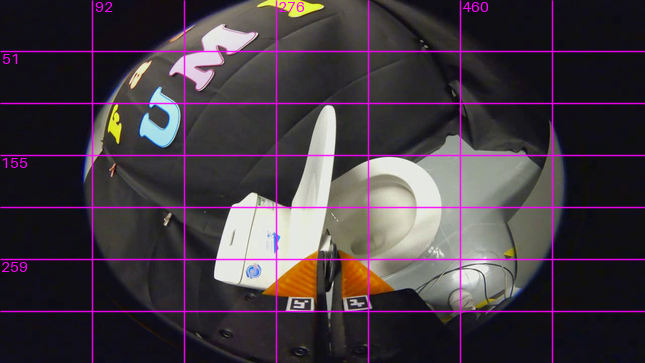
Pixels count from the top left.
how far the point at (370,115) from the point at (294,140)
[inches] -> 14.6 inches
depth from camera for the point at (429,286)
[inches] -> 15.8 inches
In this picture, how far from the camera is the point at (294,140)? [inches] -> 26.7 inches
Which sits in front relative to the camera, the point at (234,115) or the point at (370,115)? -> the point at (234,115)
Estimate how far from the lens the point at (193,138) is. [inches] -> 19.7 inches
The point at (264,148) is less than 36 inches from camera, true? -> yes
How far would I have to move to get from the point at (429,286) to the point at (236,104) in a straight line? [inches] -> 44.0 inches
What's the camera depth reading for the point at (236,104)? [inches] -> 19.0 inches
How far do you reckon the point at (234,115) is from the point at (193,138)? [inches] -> 9.1 inches
